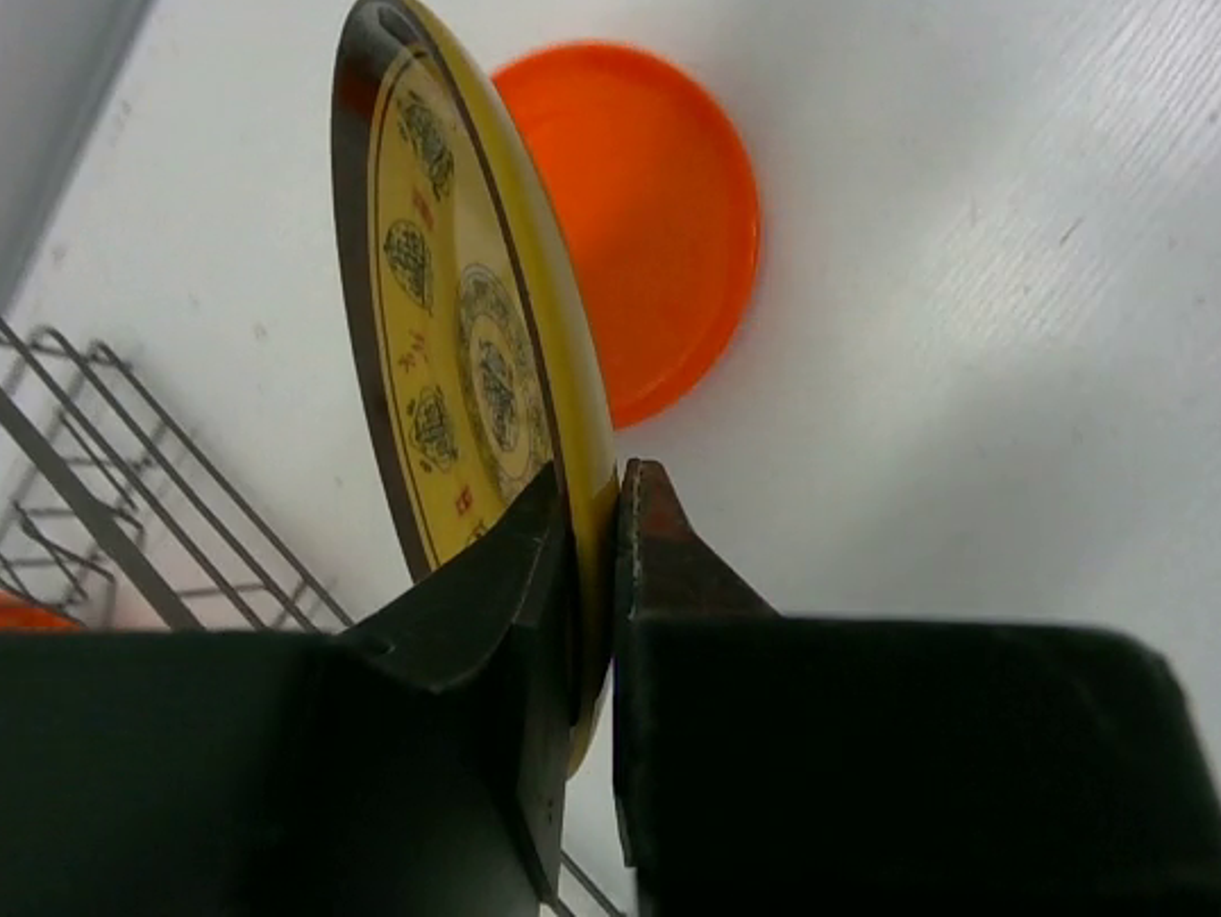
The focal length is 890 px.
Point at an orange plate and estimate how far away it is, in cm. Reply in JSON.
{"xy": [641, 162], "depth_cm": 33.3}
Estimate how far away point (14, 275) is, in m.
0.488
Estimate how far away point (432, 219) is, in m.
0.201
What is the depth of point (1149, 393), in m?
0.279
